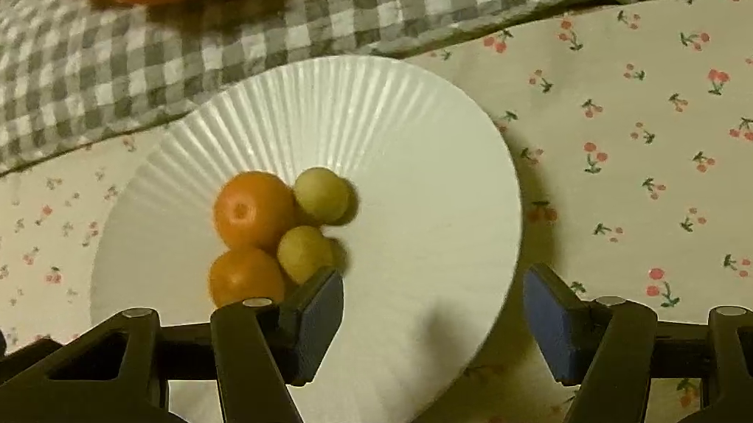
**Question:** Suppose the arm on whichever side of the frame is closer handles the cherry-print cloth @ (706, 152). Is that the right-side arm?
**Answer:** yes

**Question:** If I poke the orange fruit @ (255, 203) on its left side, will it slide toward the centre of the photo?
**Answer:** yes

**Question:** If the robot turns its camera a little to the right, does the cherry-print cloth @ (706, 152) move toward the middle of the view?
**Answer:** yes

